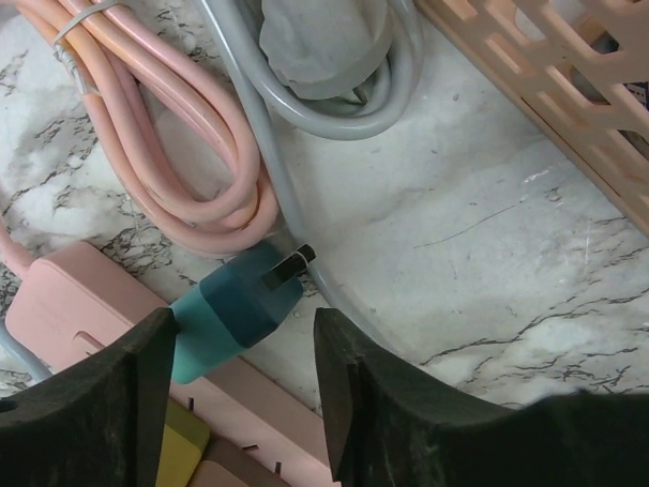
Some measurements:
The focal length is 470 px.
Straight-line distance, gripper fingertips to the plug at [237, 305] (centimeters)? Format: JSON
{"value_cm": 1.1}
